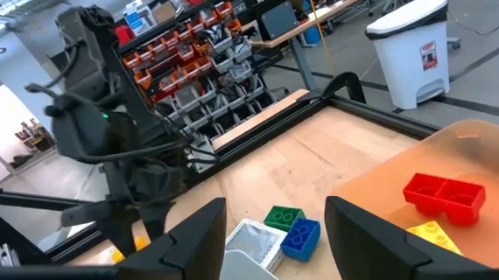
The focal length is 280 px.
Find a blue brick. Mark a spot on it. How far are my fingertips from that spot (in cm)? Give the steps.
Where the fingertips would meet: pixel (274, 207), depth ≈ 10.9 cm
Blue brick: pixel (301, 237), depth ≈ 34.1 cm
Ahead = object depth - fingertip depth = 34.1 - 10.9 = 23.2 cm
Right of the fingertips ≈ 5.5 cm
Down from the fingertips ≈ 7.6 cm
Total distance = √(ahead² + right² + down²) = √(23.2² + 5.5² + 7.6²) = 25.0 cm
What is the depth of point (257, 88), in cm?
224.6
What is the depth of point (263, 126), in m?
0.672
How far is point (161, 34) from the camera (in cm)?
199.7
